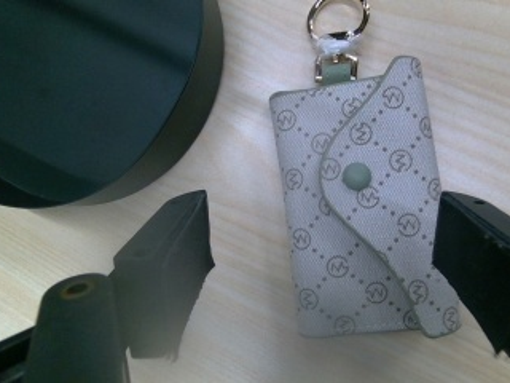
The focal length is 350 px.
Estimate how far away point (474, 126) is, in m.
0.151
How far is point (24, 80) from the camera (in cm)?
17.5
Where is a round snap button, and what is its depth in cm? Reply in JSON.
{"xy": [356, 171], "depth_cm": 12.8}
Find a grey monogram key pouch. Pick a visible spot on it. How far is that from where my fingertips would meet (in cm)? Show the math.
Where the fingertips would meet: at (318, 211), depth ≈ 11.2 cm
Grey monogram key pouch: at (354, 133), depth ≈ 13.0 cm
Forward = object depth - fingertip depth = 13.0 - 11.2 = 1.8 cm
Right of the fingertips ≈ 1.5 cm
Down from the fingertips ≈ -2.8 cm
Straight-line distance = √(forward² + right² + down²) = √(1.8² + 1.5² + (-2.8)²) = 3.7 cm
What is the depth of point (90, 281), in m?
0.064
